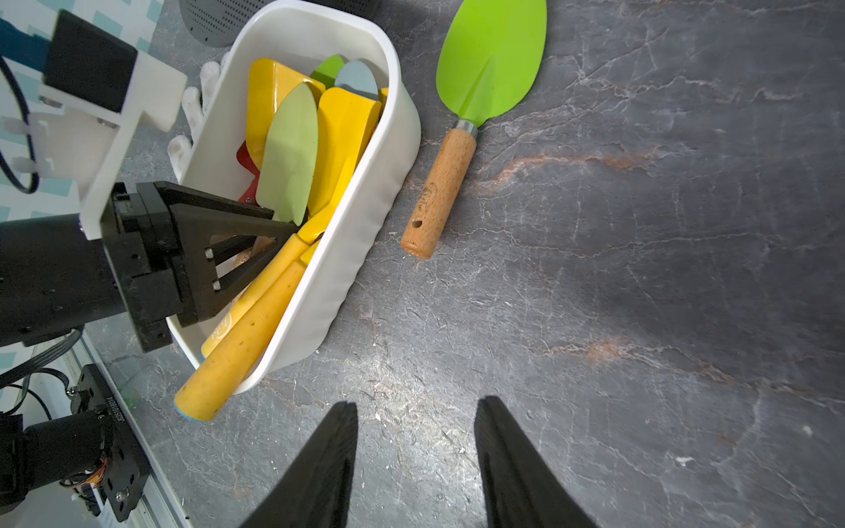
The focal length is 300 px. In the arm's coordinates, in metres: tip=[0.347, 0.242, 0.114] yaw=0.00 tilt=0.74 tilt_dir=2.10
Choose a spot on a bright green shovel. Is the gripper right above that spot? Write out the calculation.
Bright green shovel: at (489, 60)
Going straight down, the gripper lands at: (486, 367)
Error right in the image ~ 0.011 m
Error up in the image ~ 0.192 m
Image right, in the arm's axes = (cos(yaw), sin(yaw)) = (cos(0.00), sin(0.00)) = (1.000, 0.000)
Image up, in the arm's axes = (-sin(yaw), cos(yaw)) = (0.000, 1.000)
Move = error right * image right + error up * image up = 0.011 * (1.000, 0.000) + 0.192 * (0.000, 1.000) = (0.011, 0.192) m
Target = tip + move = (0.347, 0.242) + (0.011, 0.192) = (0.358, 0.434) m
Distance to move = sqrt(0.011**2 + 0.192**2) = 0.192 m
Lined up (within 0.02 m)? 0.192 >= 0.02, so no
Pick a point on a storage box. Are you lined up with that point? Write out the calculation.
Storage box: at (320, 293)
Going straight down, the gripper lands at: (486, 367)
Error right in the image ~ -0.100 m
Error up in the image ~ 0.043 m
Image right, in the arm's axes = (cos(yaw), sin(yaw)) = (cos(0.00), sin(0.00)) = (1.000, 0.000)
Image up, in the arm's axes = (-sin(yaw), cos(yaw)) = (0.000, 1.000)
Move = error right * image right + error up * image up = -0.100 * (1.000, 0.000) + 0.043 * (0.000, 1.000) = (-0.100, 0.043) m
Target = tip + move = (0.347, 0.242) + (-0.100, 0.043) = (0.247, 0.285) m
Distance to move = sqrt((-0.100)**2 + 0.043**2) = 0.109 m
Lined up (within 0.02 m)? 0.109 >= 0.02, so no
